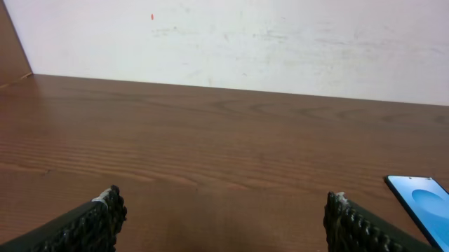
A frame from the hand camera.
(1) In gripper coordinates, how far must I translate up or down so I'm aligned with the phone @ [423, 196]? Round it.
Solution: 0.16 m down
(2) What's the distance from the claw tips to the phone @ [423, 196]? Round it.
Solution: 0.36 m
